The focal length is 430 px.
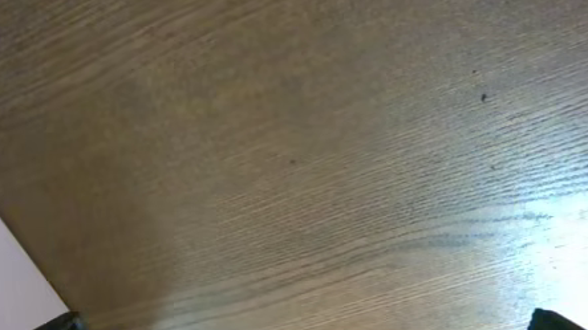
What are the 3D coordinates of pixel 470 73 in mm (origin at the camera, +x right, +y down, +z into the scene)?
(93, -48, 228)

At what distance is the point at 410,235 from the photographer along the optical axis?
0.26 metres

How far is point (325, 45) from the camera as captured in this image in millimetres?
229

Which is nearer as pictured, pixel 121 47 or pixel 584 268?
pixel 121 47

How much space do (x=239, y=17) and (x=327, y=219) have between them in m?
0.13

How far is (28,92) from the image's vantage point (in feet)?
0.82

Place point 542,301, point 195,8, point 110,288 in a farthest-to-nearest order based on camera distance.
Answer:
point 110,288 > point 542,301 > point 195,8

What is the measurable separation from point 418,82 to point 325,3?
2.53 inches

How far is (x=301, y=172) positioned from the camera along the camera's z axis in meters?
0.26

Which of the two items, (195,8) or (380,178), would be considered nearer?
(195,8)

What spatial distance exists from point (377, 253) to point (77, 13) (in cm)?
22.1

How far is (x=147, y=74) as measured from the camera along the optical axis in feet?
0.79

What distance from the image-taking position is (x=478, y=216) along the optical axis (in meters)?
0.26

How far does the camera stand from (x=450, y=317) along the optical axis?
283 mm

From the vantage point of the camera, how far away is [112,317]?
30.5 centimetres

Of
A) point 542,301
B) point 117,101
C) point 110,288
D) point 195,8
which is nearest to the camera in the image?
point 195,8

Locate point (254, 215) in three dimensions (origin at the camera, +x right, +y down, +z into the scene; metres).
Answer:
(-0.024, 0.031, 0.267)

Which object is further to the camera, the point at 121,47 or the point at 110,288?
the point at 110,288

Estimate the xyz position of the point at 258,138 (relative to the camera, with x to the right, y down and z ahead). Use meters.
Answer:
(-0.020, -0.015, 0.250)

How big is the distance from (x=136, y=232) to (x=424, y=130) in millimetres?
190

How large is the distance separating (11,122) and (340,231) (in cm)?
20.9

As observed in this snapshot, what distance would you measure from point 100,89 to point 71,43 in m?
0.03

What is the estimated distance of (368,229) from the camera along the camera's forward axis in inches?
10.41
